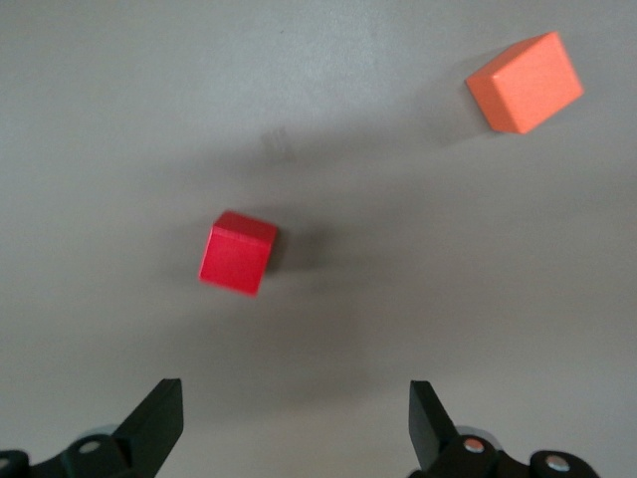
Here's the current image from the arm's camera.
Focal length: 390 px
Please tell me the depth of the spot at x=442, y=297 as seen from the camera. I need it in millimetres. 371 millimetres
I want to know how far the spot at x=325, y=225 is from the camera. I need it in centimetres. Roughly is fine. 34 centimetres
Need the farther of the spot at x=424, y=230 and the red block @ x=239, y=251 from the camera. the spot at x=424, y=230
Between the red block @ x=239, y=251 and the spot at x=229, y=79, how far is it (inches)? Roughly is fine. 5 inches
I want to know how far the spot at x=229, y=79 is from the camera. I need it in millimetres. 301 millimetres
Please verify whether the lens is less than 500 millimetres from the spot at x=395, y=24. yes
